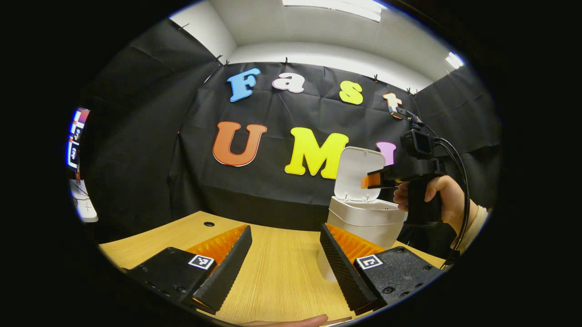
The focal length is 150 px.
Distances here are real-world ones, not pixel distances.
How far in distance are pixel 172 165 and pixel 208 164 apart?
9.14 inches

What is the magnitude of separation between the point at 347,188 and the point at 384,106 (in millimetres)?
857

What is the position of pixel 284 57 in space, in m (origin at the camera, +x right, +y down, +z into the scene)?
(-0.045, -0.990, 0.846)

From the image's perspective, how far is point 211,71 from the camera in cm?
71.7

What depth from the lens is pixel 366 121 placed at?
80.1 cm

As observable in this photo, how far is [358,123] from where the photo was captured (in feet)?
2.624

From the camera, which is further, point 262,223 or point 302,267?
point 262,223

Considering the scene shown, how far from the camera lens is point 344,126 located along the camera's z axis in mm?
795

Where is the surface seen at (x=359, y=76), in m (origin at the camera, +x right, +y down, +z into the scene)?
(0.551, -0.810, 0.834)

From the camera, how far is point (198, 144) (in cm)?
69.6

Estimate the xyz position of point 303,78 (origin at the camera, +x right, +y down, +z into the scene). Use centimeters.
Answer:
(9.4, -69.3, 83.2)

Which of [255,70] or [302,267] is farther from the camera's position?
[255,70]

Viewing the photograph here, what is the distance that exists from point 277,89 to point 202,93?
1.655 feet

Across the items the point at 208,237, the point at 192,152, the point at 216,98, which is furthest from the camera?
the point at 216,98

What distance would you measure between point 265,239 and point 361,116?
0.946 meters

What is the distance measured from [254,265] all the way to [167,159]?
72.5 cm

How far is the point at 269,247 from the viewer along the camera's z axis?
1.516ft

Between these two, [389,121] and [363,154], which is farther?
[389,121]

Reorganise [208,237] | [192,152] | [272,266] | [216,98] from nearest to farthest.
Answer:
[272,266]
[208,237]
[192,152]
[216,98]

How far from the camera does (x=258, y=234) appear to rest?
572 mm

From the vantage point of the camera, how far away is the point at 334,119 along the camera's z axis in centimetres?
80.1

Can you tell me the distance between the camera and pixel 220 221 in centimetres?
61.3

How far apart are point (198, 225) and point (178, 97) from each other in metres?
0.774
